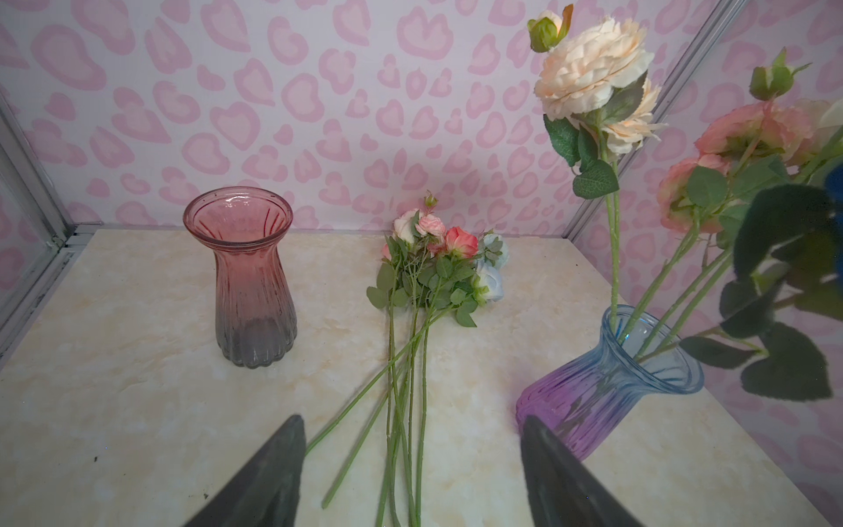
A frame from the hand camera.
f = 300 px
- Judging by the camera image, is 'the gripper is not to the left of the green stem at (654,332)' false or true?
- false
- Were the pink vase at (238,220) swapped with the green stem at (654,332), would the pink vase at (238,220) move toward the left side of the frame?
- no
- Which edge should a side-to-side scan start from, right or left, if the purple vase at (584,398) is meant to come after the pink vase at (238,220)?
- left
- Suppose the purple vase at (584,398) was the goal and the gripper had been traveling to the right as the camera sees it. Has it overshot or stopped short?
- stopped short
